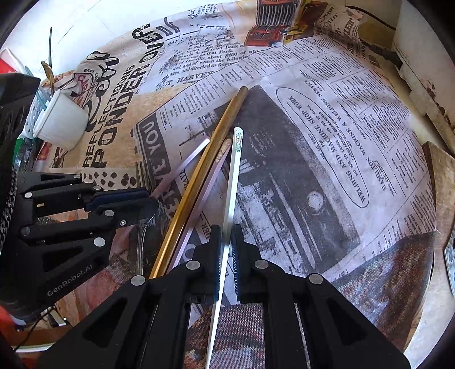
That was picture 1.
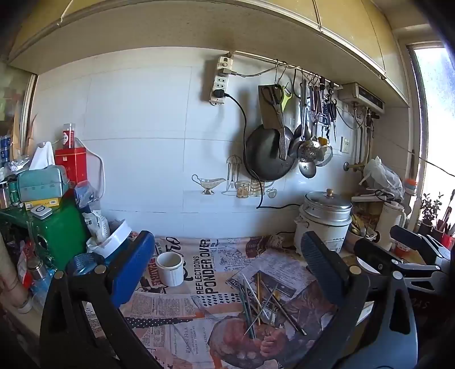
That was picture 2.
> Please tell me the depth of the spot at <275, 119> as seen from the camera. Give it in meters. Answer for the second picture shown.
0.599 m
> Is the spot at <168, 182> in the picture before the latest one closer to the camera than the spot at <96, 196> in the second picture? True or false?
true
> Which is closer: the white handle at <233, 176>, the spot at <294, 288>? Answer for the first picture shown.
the spot at <294, 288>
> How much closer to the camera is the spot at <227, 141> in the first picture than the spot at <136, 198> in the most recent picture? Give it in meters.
0.490 m
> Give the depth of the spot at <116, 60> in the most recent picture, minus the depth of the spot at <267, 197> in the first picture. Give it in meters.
0.348 m
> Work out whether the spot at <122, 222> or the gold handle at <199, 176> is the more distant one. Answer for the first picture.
the gold handle at <199, 176>
